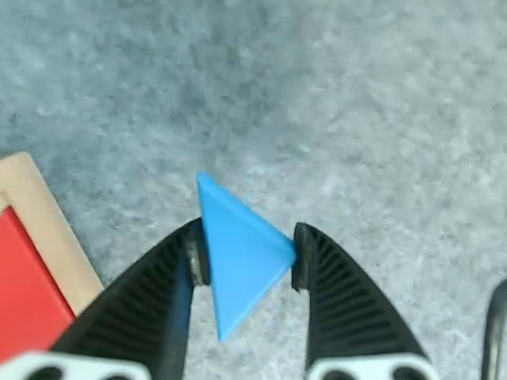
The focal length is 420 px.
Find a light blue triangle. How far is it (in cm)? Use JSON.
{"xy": [239, 259], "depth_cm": 11.3}
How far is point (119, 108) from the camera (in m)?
0.147
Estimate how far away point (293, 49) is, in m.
0.152
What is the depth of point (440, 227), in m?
0.171
